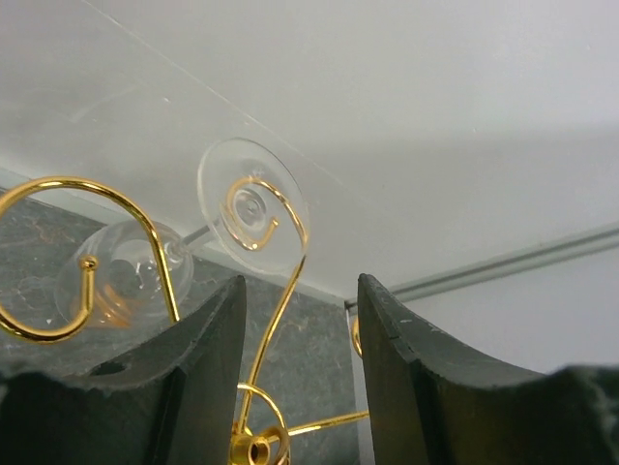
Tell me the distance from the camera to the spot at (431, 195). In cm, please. 53.7
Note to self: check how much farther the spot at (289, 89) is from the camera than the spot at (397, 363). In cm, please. 29.0
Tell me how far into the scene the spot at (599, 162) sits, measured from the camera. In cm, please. 48.2
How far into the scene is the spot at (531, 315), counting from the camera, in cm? 67.1
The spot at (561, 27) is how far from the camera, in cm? 32.7
